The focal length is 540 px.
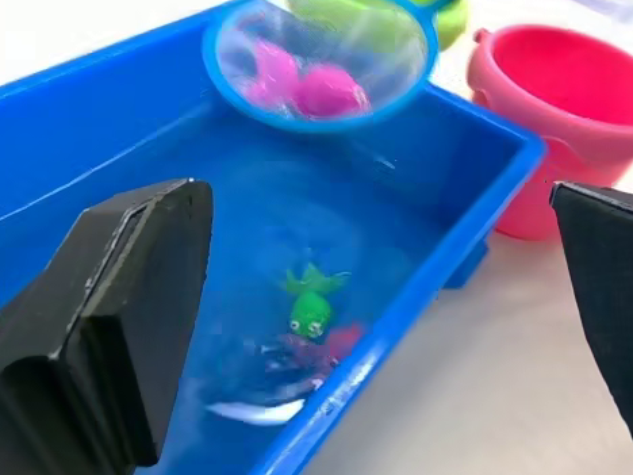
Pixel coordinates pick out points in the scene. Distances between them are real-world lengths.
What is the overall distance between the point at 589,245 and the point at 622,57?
0.274 meters

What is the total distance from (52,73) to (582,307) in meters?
0.223

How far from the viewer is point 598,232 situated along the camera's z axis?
0.266ft

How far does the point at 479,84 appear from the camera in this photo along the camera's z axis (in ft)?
0.907

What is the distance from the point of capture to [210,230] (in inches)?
4.01

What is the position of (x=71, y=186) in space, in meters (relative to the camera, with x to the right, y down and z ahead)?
(-0.113, -0.024, 0.253)

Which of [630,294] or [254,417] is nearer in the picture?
[630,294]

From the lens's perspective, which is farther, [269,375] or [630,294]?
[269,375]

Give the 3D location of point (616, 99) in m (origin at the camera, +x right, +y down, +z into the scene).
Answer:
(0.179, -0.083, 0.304)

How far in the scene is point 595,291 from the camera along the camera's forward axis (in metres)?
0.083

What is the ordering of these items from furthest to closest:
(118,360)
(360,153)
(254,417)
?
1. (360,153)
2. (254,417)
3. (118,360)

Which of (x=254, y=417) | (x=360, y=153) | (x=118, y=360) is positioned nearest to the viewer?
(x=118, y=360)

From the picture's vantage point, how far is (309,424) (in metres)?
0.141

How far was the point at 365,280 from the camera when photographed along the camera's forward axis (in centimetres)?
25.1

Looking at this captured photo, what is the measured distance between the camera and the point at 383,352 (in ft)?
0.529

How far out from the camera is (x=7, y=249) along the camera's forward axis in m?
0.233

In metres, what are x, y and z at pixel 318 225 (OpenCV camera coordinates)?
(0.001, -0.006, 0.268)

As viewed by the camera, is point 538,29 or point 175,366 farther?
point 538,29

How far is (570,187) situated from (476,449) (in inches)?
5.88

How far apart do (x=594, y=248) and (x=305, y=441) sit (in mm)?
88

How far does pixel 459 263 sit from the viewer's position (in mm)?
190

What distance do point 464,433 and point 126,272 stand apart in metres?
0.184

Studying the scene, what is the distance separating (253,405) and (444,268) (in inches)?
3.48
